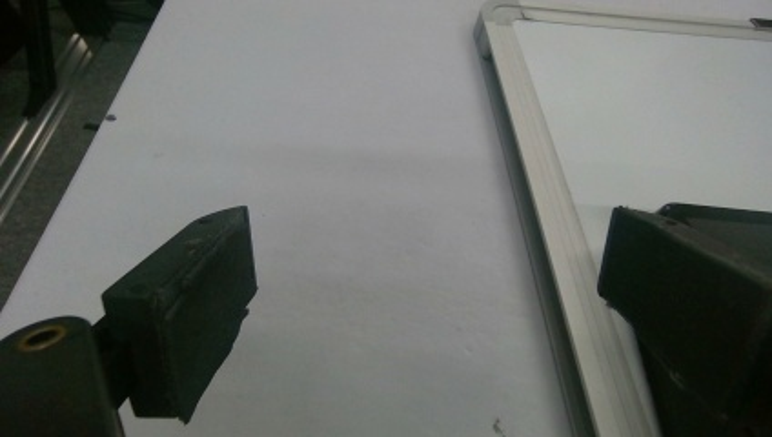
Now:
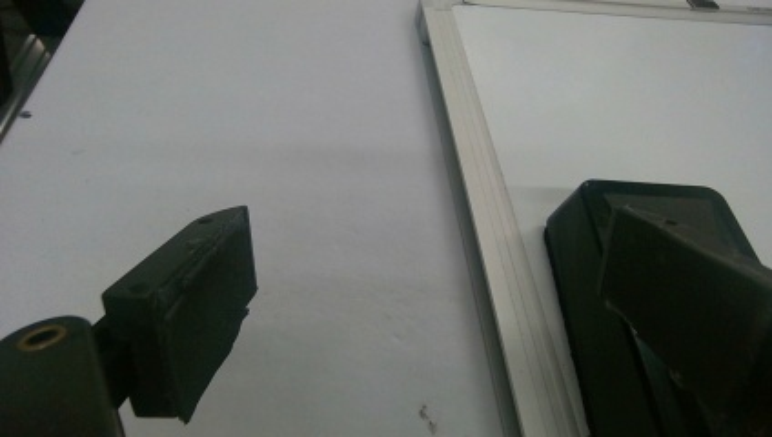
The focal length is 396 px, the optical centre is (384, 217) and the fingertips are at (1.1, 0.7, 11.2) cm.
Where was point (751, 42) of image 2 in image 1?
out of view
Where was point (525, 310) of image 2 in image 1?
[599, 330]
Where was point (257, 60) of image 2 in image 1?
[322, 69]
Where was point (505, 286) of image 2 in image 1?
[578, 305]
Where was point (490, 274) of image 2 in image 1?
[563, 291]
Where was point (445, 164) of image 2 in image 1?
[509, 180]
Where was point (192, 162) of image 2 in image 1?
[264, 168]
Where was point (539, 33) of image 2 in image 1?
[600, 50]
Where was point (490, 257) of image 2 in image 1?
[562, 274]
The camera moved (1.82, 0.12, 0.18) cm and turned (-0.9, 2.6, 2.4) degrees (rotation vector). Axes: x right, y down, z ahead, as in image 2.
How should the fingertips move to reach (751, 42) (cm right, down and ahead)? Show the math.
Match in image 1: out of view, so can't triangulate
Depth by eye ≈ 23.6 cm
Right of the camera ≈ 22.1 cm
Down from the camera ≈ -10.5 cm
Offset = (right, down, depth) - fingertips = (22.1, -10.5, 23.6) - (1.1, 0.7, 11.2) = (21.0, -11.2, 12.4) cm
Between the fingers? no
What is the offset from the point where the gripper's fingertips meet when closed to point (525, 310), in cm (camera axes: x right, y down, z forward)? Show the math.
Match in image 1: (599, 330)
Lens distortion: small
Corrected for the turn = (599, 330) rotated by (0.9, -2.6, -2.4) degrees = (580, 312)
Shift in x = 580 - 525 = 55 px
Pixels from centre = 580 - 384 = 196 px
Depth = (focal length * move right - pixels from centre * move ahead) / shift = (396 * 1.82 - 196 * 0.18) / 55 = (720.72 - 35.28) / 55 = 685.44 / 55 = 12.5 cm
Right of the camera = (x - centre x) * depth / focal length = (525 - 384) * 12.5 / 396 = 4.5 cm
Down from the camera = (y - centre y) * depth / focal length = (310 - 217) * 12.5 / 396 = 2.9 cm
Offset = (right, down, depth) - fingertips = (4.5, 2.9, 12.5) - (1.1, 0.7, 11.2) = (3.4, 2.2, 1.3) cm
Between the fingers? no
